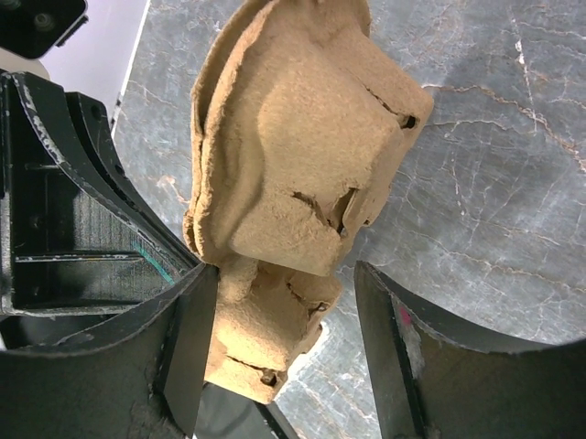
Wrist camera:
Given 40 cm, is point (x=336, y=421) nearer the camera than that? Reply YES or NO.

YES.

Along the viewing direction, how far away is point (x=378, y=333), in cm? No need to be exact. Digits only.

11

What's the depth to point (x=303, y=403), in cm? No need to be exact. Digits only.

30

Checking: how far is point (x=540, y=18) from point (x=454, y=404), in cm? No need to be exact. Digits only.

21

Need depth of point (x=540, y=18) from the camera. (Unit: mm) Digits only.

181

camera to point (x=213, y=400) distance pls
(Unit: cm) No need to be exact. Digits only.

38

